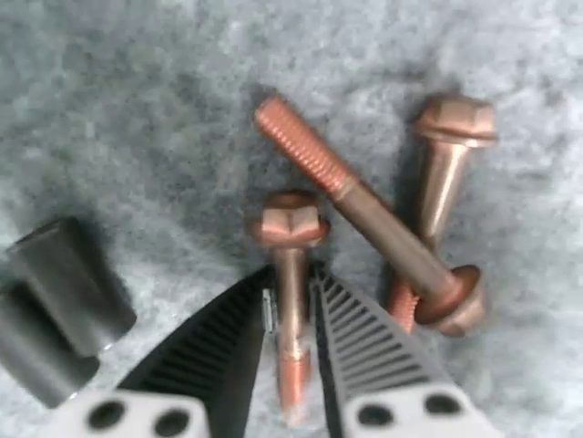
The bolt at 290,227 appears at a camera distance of 10.3 centimetres.
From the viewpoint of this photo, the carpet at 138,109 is 9.6 centimetres away.
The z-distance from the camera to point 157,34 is 9.1 centimetres.
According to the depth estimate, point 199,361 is 9.1 centimetres from the camera.
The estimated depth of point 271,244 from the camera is 10.5 centimetres.
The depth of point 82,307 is 10.4 centimetres.
